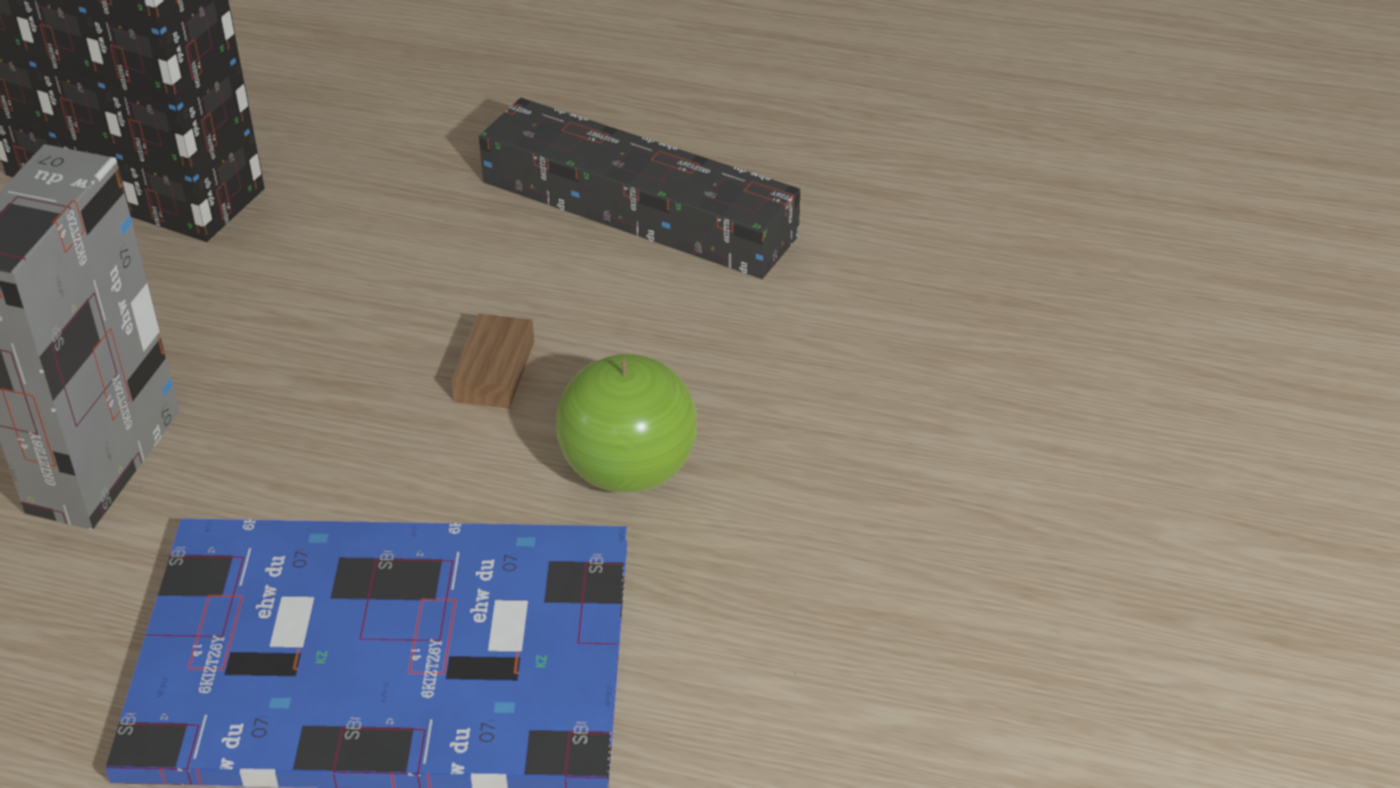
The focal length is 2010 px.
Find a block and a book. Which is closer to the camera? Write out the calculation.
Block: pixel (493, 361), depth ≈ 110.2 cm
Book: pixel (378, 657), depth ≈ 95.6 cm
Depths: 95.6 < 110.2
Closer to the camera: book
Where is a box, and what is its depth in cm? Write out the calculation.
Pixel: (76, 339)
Edges: (89, 528), (90, 153)
Apparent size = √((90 - 89)² + (528 - 153)²) = 375 px
Actual size ≈ 19.3 cm
Depth = focal length · actual size / apparent size = 2010 · 19.3 / 375 = 103.4 cm
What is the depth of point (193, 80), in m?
1.147
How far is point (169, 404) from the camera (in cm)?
108.5
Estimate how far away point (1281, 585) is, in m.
1.000
